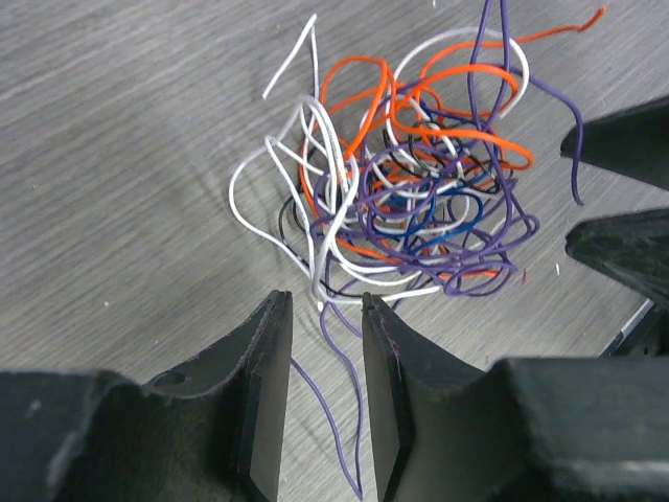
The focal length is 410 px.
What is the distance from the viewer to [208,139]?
0.573ft

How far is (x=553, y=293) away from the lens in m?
0.292

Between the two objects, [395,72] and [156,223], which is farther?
[395,72]

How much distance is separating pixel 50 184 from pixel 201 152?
0.057 meters

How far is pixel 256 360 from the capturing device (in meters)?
0.086

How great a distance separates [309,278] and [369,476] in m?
0.124

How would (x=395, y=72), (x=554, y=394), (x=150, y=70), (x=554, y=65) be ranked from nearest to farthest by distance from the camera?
(x=554, y=394), (x=150, y=70), (x=395, y=72), (x=554, y=65)

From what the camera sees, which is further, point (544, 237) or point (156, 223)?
point (544, 237)

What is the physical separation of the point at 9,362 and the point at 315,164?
5.78 inches

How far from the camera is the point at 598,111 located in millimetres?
293

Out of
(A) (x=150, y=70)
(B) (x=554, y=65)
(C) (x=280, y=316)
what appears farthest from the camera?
(B) (x=554, y=65)

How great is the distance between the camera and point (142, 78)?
16.1 cm

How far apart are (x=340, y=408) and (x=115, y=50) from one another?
0.194 metres

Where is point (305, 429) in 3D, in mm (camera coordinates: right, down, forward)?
(-15, 91, 212)

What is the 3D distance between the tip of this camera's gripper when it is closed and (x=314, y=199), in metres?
0.059

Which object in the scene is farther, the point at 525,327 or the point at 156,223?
the point at 525,327

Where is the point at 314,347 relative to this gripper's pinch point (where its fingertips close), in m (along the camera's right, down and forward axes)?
(-0.008, 0.030, 0.060)

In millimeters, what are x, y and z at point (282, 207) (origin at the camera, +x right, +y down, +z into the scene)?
(-25, -21, 193)

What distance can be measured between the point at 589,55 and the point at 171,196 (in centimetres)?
29.1

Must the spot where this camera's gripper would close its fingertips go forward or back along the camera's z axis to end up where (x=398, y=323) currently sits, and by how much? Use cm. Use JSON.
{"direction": "back", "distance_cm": 3.9}

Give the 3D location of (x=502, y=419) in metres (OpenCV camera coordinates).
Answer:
(0.015, 0.015, 0.037)

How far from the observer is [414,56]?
217mm

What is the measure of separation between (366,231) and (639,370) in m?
0.154

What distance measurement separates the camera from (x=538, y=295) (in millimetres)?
284

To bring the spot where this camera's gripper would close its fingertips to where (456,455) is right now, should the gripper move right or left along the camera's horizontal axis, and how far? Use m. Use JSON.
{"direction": "right", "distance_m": 0.018}

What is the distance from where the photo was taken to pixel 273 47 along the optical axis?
0.600 ft

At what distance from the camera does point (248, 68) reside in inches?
7.04
